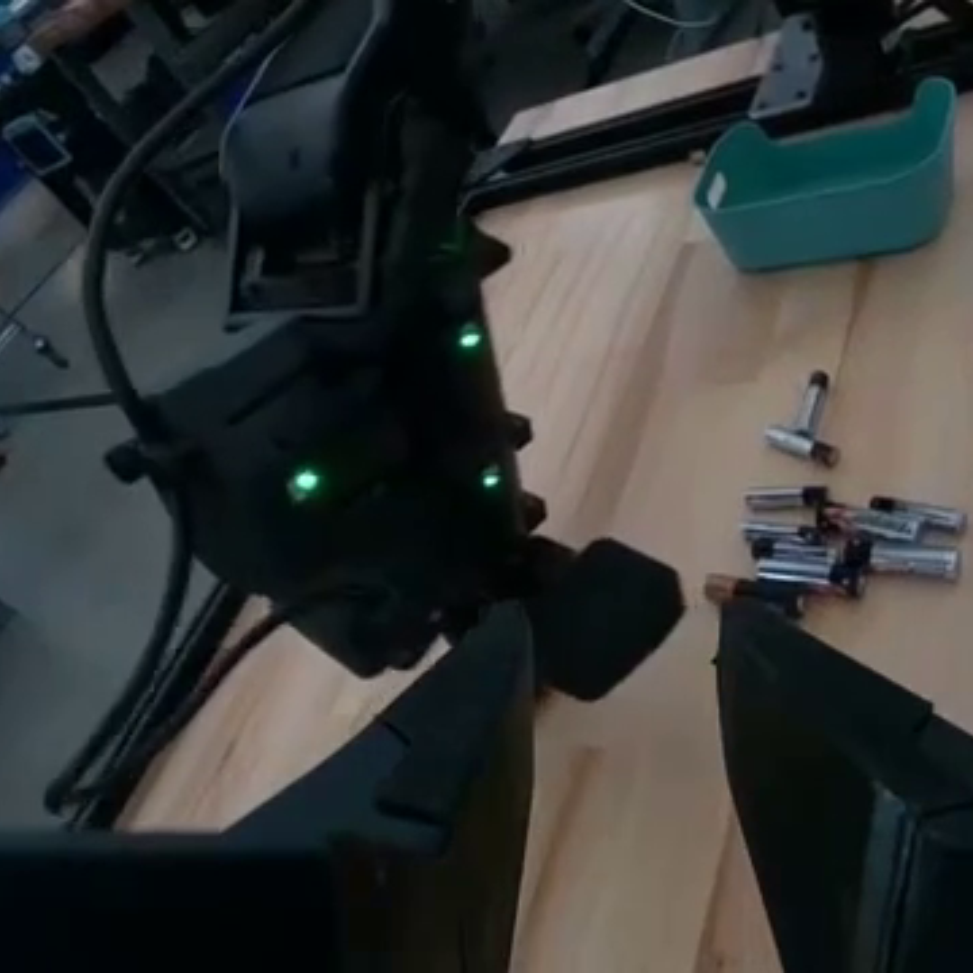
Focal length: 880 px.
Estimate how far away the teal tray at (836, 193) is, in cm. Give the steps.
Physical span ≈ 14.5 cm
Edge pixels: (704, 215), (953, 155)
Span in pixels = √((953 - 704)² + (215 - 155)²) = 256 px
Distance = focal length · physical span / span in pixels = 880 · 14.5 / 256 = 49.8 cm
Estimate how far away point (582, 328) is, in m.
0.645
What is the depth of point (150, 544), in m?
2.469
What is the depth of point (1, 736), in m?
2.216
